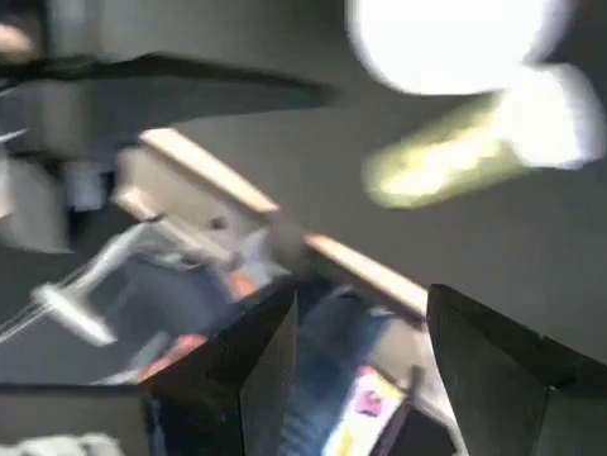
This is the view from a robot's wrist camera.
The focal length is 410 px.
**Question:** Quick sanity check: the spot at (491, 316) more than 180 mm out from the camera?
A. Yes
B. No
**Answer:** B

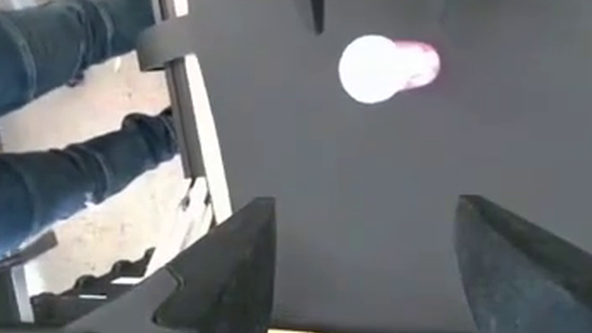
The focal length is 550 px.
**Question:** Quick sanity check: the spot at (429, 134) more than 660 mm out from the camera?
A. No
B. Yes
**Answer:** A

